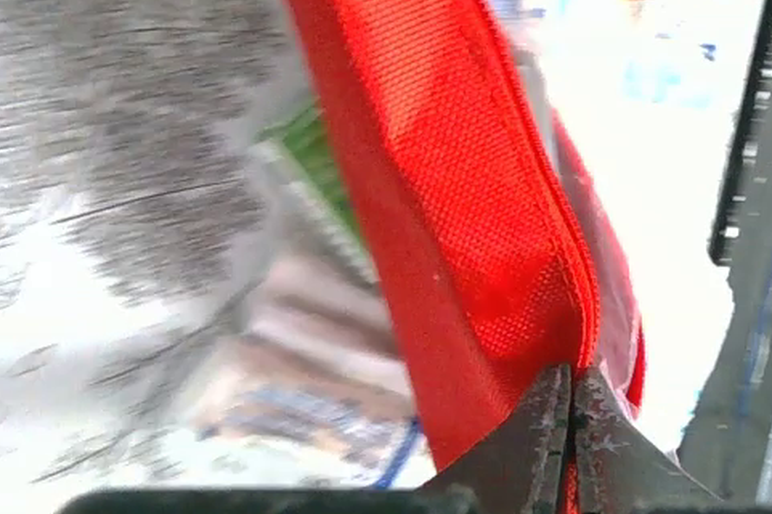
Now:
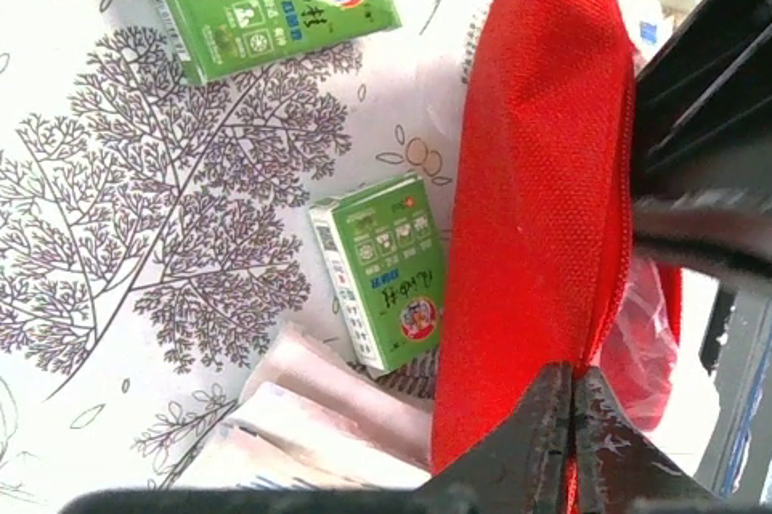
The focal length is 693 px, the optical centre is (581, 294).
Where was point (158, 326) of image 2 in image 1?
[97, 259]
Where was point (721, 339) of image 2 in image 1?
[729, 233]
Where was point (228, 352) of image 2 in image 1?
[185, 280]
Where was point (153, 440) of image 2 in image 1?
[117, 377]
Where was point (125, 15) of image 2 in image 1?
out of view
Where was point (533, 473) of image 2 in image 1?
on the gripper
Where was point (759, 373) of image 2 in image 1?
out of view
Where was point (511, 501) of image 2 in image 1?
on the gripper
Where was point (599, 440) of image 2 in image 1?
on the gripper
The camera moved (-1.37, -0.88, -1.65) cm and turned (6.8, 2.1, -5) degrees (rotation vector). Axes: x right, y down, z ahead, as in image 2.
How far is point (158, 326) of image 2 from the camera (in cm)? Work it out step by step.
In image 1: (97, 259)
Lens distortion: small
With the camera's turn undone = (97, 259) rotated by (-6.8, -2.1, 5) degrees = (61, 297)
Disparity in x = 61 − 158 = -97 px
Pixels from centre = 61 − 581 = -520 px
Depth = (focal length × move right − pixels from centre × move ahead) ÷ disparity = (693 × (-1.37) − (-520) × (-1.65)) ÷ (-97) = (-949.41 − 858) ÷ (-97) = -1807.41 ÷ (-97) = 18.6 cm
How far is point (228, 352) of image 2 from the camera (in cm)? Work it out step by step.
In image 1: (185, 280)
Lens distortion: small
With the camera's turn undone = (185, 280) rotated by (-6.8, -2.1, 5) degrees = (149, 326)
Disparity in x = 149 − 228 = -79 px
Pixels from centre = 149 − 581 = -432 px
Depth = (focal length × move right − pixels from centre × move ahead) ÷ disparity = (693 × (-1.37) − (-432) × (-1.65)) ÷ (-79) = (-949.41 − 712.8) ÷ (-79) = -1662.21 ÷ (-79) = 21.0 cm
